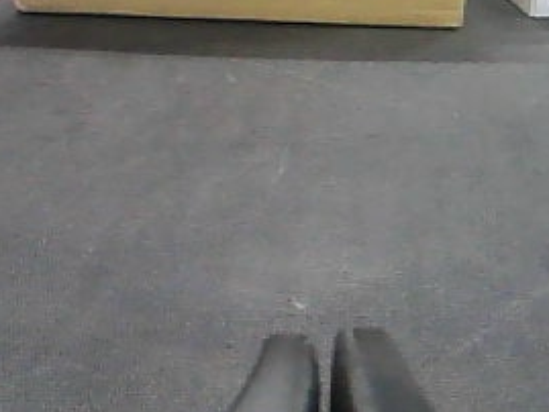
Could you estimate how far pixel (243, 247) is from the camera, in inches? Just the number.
21.8
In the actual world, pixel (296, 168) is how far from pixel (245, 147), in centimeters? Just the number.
5.2
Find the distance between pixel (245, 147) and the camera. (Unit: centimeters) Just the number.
69.2
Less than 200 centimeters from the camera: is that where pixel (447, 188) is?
Yes.
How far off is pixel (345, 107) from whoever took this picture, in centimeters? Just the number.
76.8
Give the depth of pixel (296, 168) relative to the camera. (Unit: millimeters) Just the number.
656
